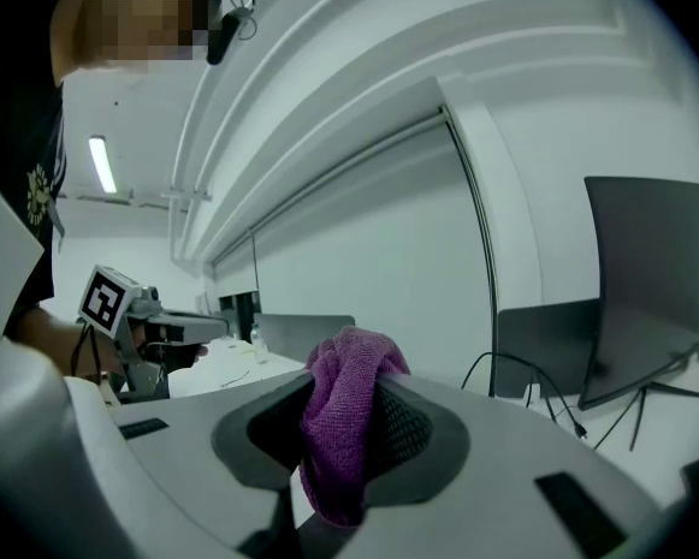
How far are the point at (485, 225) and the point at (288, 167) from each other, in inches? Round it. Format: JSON {"result_in": 39}
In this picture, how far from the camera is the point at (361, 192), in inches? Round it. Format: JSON {"result_in": 34}
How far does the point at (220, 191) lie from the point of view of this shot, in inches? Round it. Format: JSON {"result_in": 51}
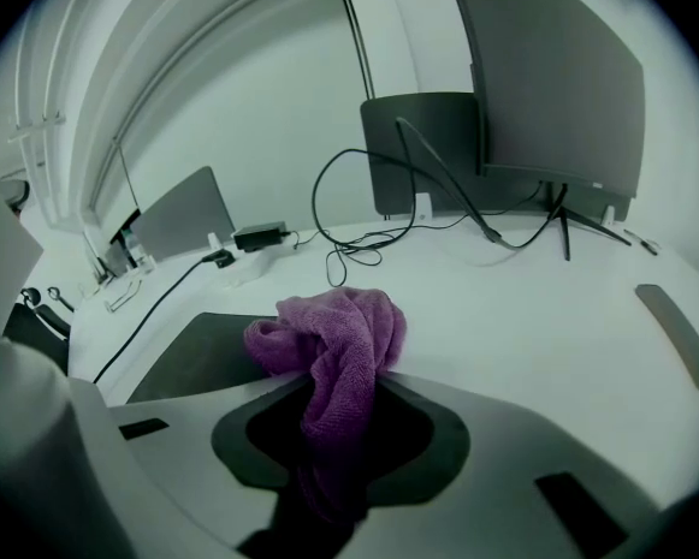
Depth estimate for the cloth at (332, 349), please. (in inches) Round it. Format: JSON {"result_in": 4}
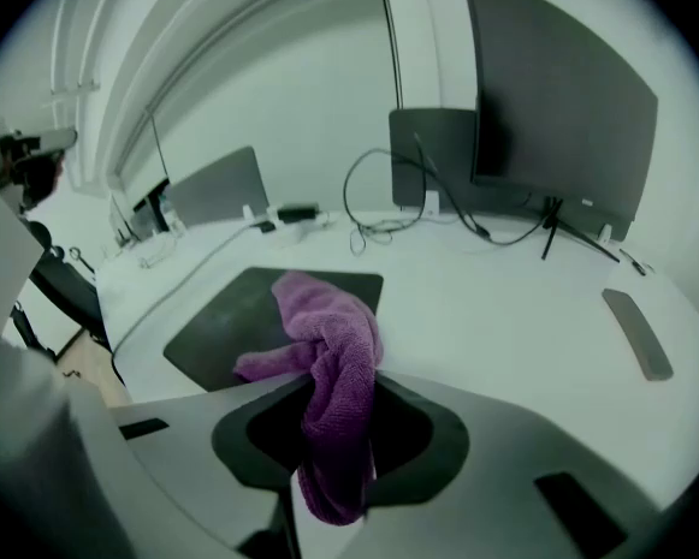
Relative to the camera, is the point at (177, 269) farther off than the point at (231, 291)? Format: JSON {"result": true}
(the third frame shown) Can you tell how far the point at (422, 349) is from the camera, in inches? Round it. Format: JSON {"result_in": 6}
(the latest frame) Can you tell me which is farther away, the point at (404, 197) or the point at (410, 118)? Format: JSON {"result": "point at (404, 197)"}
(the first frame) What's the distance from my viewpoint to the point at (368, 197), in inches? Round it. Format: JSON {"result_in": 33}
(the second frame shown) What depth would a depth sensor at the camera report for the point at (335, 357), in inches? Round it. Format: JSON {"result_in": 4}
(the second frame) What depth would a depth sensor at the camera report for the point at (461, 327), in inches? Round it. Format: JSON {"result_in": 6}
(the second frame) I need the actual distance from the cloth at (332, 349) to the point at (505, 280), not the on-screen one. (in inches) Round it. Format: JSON {"result_in": 8}
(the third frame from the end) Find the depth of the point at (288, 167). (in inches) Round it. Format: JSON {"result_in": 34}
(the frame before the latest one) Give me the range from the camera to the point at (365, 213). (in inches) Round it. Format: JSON {"result_in": 26}
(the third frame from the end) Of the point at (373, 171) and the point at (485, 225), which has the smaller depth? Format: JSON {"result": "point at (485, 225)"}
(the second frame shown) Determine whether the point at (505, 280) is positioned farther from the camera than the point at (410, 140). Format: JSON {"result": false}
